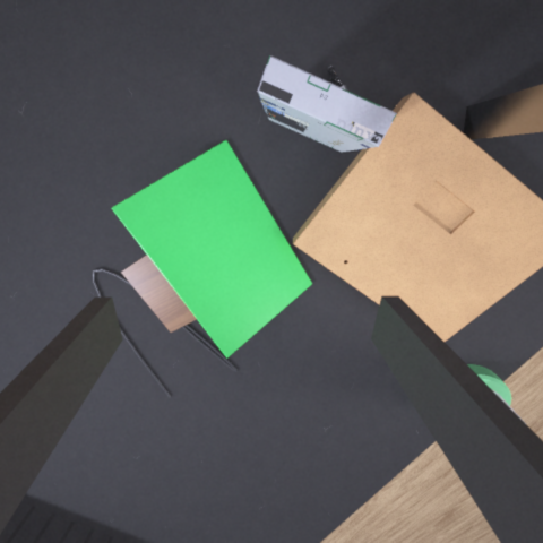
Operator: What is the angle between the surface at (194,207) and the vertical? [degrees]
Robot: 55
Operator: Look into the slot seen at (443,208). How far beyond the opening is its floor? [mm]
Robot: 4
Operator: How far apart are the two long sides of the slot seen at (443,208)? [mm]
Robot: 26
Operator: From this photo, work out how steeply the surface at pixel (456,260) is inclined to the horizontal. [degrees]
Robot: 0
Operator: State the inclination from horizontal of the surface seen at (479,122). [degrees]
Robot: 90
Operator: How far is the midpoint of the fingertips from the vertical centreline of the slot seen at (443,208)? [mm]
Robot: 155
